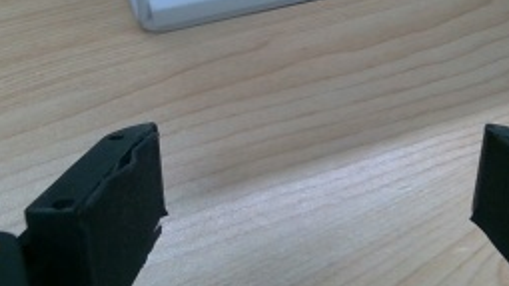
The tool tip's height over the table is 0.047 m.
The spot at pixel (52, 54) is 0.000 m above the table.
